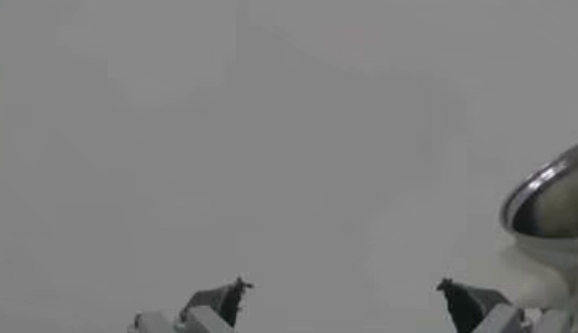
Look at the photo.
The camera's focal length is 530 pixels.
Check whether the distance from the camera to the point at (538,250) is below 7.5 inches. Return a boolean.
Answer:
false
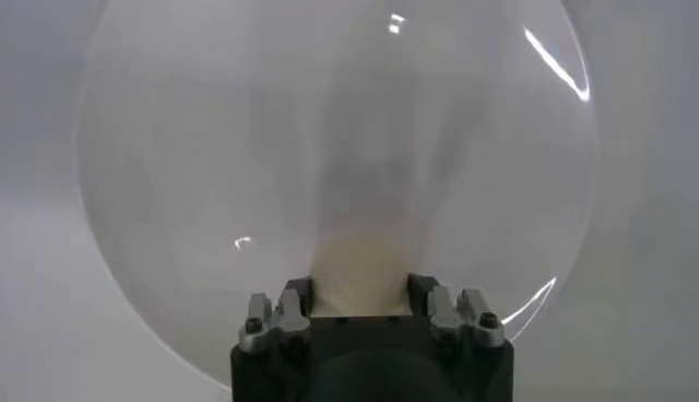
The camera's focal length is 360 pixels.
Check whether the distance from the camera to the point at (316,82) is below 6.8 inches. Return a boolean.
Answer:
false
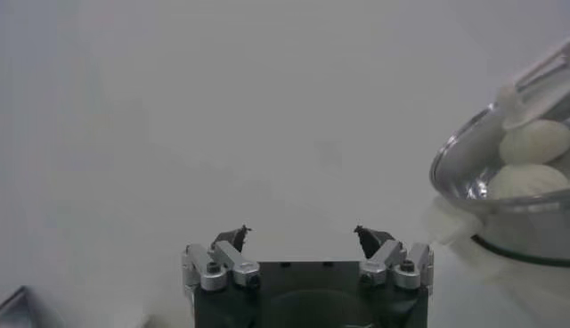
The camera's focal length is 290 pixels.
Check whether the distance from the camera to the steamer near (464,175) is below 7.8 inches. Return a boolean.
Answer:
false
